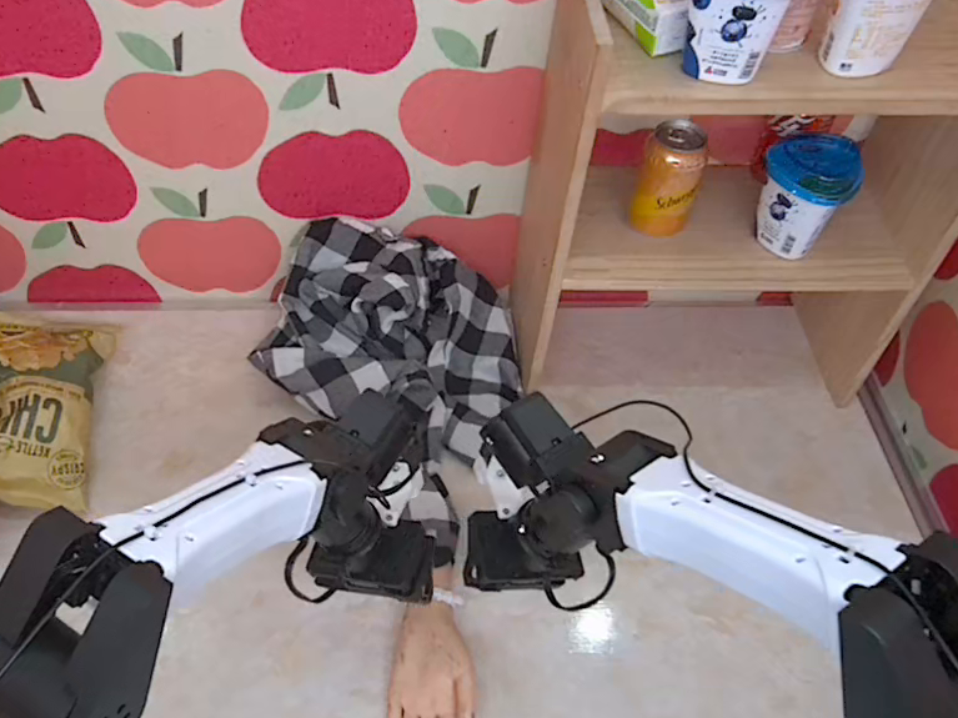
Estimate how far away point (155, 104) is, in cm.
103.9
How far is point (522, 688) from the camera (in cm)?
91.0
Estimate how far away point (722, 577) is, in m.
0.588
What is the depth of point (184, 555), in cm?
53.9
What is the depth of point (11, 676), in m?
0.509
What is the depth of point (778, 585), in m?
0.545
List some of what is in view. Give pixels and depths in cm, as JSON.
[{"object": "yellow green chips bag", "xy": [20, 387], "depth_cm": 104.1}, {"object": "red white item behind cup", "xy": [856, 126], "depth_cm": 106.5}, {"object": "orange soda can", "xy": [671, 161], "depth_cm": 93.2}]
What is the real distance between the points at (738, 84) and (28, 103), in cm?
75.2
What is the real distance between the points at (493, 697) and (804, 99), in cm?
62.3
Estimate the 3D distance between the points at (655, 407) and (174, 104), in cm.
63.2
